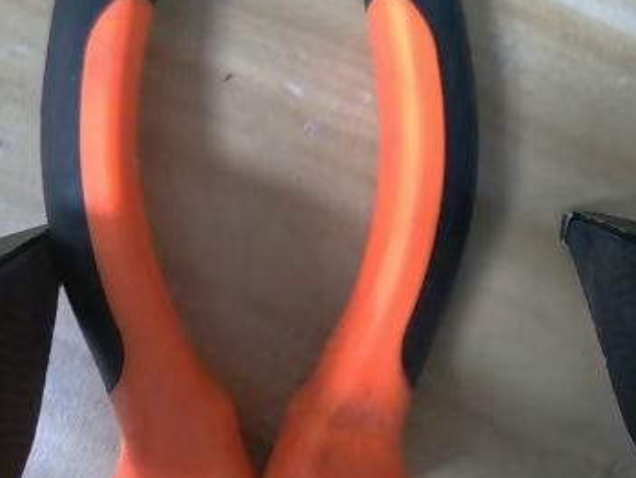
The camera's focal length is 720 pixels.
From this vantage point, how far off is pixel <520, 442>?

About 110 millimeters from the camera.

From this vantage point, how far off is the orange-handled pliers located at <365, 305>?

About 95 millimeters from the camera.

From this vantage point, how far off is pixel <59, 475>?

About 106 millimeters from the camera.

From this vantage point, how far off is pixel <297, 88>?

About 110 millimeters from the camera.

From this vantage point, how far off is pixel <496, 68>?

About 112 millimeters from the camera.

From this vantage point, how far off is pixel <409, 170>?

About 95 millimeters from the camera.

